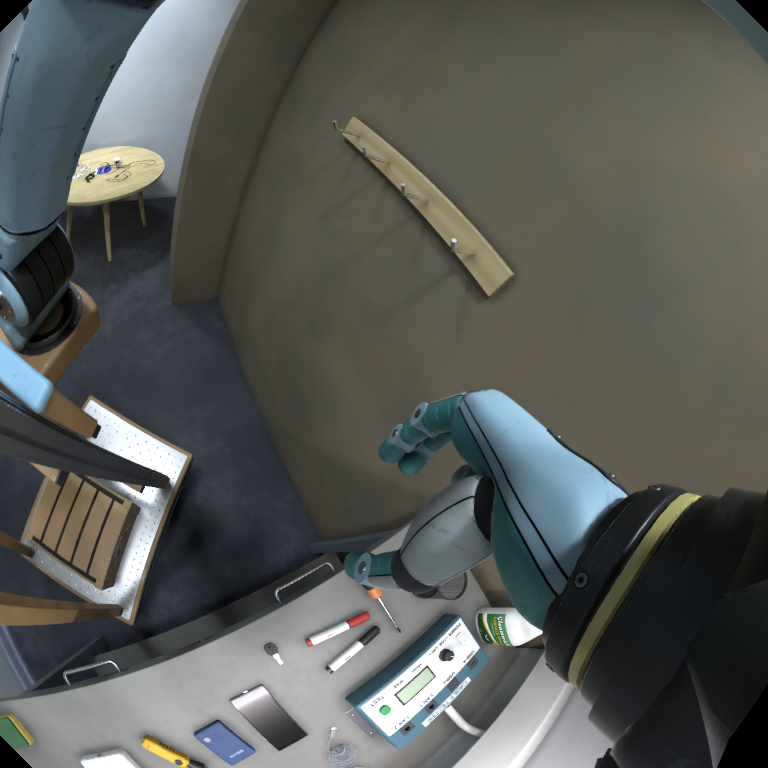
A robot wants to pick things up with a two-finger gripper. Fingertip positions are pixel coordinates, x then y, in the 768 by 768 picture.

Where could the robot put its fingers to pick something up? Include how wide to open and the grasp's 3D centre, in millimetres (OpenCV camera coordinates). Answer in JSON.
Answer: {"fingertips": [[249, 728], [290, 709]], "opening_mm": 90, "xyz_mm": [-198, 583, 291]}

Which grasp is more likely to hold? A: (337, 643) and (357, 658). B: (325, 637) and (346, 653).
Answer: A

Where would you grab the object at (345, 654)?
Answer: [[342, 639], [359, 657]]

